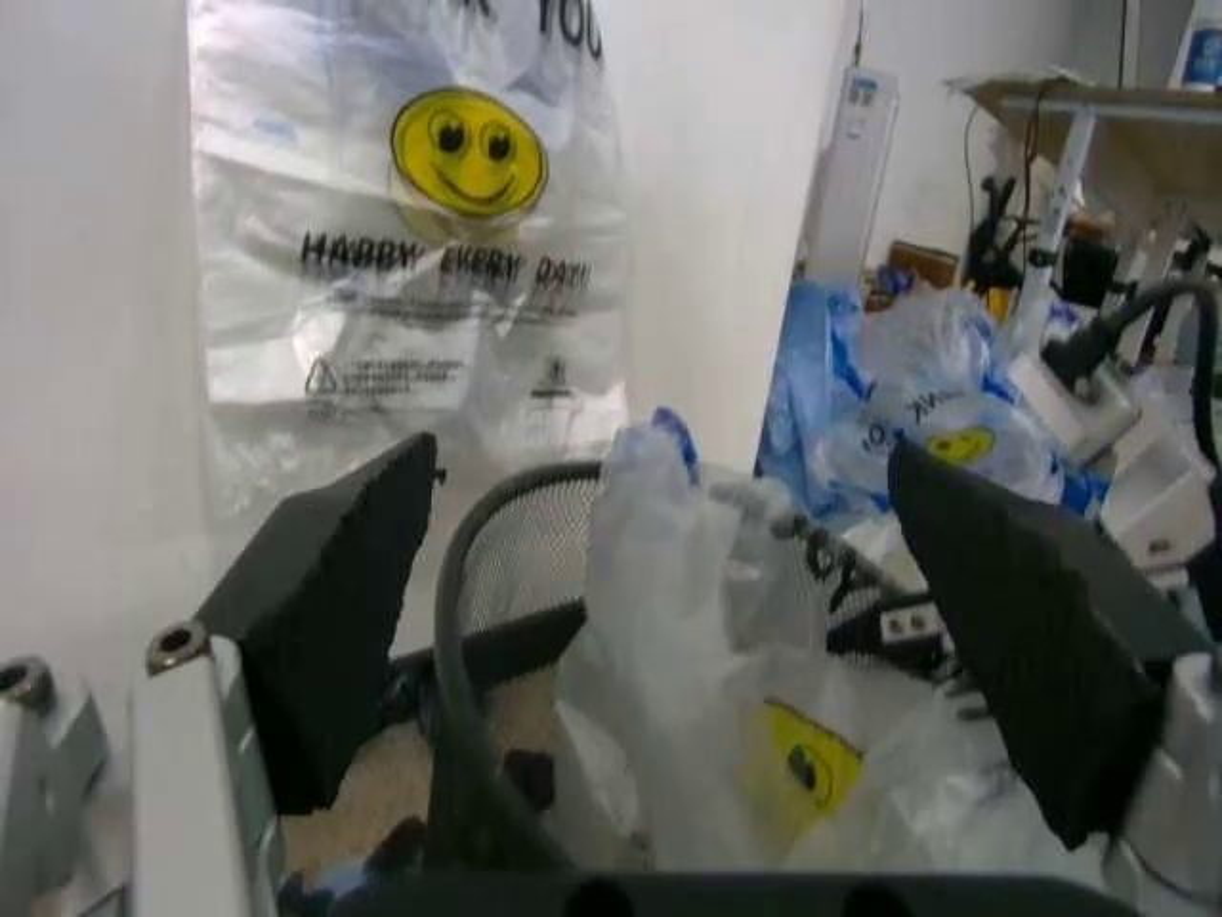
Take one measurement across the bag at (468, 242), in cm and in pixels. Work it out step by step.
Physical size ≈ 30.5 cm
Edges: (200, 255), (624, 235)
Apparent size = √((624 − 200)² + (255 − 235)²) = 424 px
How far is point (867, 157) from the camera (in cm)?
284.1
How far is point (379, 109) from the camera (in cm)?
38.5
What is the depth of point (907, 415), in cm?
92.4
